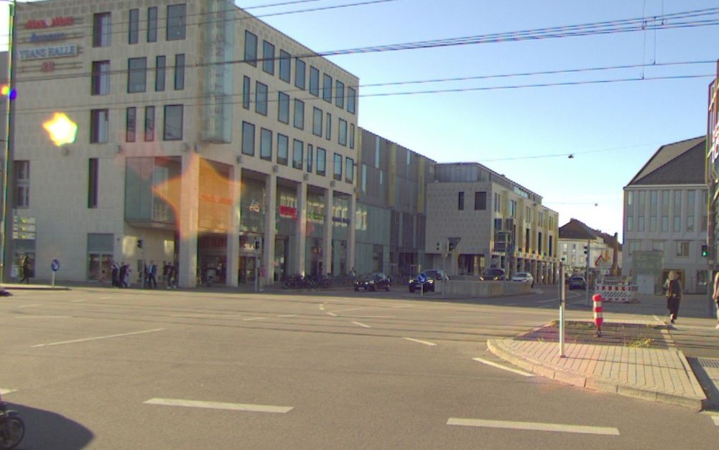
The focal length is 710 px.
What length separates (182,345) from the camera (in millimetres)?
10449

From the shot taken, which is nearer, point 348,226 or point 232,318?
point 232,318

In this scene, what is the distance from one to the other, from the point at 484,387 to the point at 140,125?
50250 mm

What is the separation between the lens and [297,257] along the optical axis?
2580 inches

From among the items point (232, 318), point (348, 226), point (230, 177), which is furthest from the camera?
point (348, 226)

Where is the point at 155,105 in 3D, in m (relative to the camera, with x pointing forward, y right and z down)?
(53.29, -14.77, -8.29)

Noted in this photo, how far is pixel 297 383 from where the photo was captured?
7545 mm

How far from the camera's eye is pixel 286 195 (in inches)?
2761

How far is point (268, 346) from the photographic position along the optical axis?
10.6 metres

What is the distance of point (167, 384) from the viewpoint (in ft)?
24.4

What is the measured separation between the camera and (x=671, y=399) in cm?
693

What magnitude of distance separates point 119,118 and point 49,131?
6511 millimetres

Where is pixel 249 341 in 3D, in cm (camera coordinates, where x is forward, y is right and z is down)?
(1099, -170, 174)

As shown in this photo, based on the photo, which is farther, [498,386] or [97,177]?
[97,177]

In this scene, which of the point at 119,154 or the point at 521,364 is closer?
the point at 521,364

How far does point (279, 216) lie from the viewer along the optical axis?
69121mm

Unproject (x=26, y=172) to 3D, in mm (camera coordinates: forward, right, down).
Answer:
(57549, -25925, -3865)

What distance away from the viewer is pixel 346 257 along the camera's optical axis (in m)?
74.6

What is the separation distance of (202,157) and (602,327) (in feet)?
150

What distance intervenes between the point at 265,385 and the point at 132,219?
50.5 m

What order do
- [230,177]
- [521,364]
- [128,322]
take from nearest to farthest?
[521,364] → [128,322] → [230,177]

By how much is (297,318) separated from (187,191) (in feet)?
127

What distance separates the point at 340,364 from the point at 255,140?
52.1m
